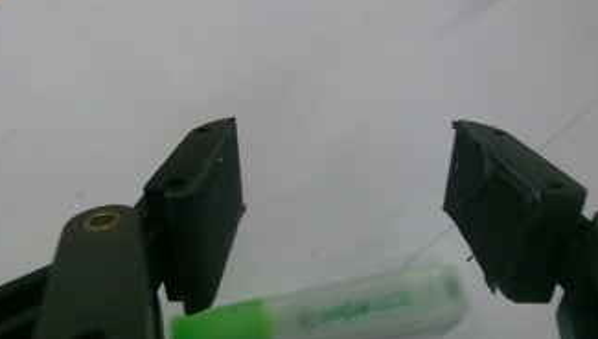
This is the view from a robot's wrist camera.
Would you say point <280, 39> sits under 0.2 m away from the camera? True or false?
False.

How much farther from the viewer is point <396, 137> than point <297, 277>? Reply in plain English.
0.027 m behind.

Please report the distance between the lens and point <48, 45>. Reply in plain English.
I'd estimate 0.256 m.

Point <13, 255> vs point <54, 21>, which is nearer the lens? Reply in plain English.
Pretty sure it's point <13, 255>.

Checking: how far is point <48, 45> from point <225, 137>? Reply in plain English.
Roughly 0.216 m in a straight line.

